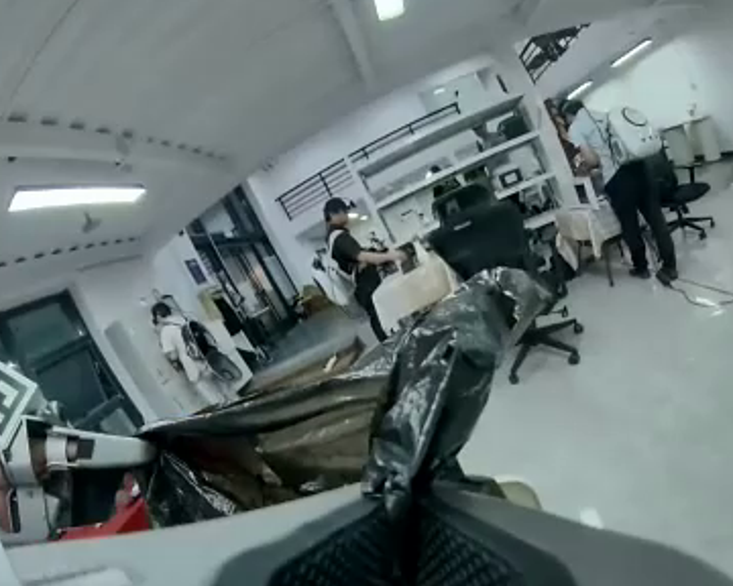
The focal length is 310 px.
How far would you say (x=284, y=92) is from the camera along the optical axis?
111.88 inches

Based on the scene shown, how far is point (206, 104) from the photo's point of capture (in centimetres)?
242.7

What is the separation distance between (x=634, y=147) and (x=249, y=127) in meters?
3.484

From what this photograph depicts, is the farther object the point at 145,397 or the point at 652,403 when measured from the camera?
the point at 145,397

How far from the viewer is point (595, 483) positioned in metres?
0.804

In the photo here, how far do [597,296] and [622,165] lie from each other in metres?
0.998

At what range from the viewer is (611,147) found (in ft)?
5.398

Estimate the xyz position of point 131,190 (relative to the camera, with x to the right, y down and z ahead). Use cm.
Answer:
(-197.4, -90.5, 227.7)

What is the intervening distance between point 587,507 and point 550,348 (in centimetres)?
118.2

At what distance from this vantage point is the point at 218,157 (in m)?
3.403

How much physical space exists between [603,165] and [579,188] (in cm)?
27.6

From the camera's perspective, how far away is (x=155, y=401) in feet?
10.262

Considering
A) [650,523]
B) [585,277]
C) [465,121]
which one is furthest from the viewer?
[465,121]

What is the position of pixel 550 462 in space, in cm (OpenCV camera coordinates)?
(75.3, 68.8, 100.3)

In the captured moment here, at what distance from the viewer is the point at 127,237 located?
378.0cm

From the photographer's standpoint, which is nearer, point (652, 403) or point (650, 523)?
point (650, 523)

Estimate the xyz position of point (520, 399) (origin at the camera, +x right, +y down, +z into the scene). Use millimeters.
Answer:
(839, 574, 1478)

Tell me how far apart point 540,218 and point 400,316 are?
1.867m

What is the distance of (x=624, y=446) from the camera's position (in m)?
0.858

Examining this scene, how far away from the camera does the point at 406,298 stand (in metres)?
2.289

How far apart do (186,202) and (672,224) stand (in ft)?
18.457

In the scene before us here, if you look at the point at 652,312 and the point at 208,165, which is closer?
the point at 652,312

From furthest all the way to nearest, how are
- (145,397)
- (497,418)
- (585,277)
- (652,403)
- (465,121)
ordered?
(145,397) → (465,121) → (585,277) → (497,418) → (652,403)
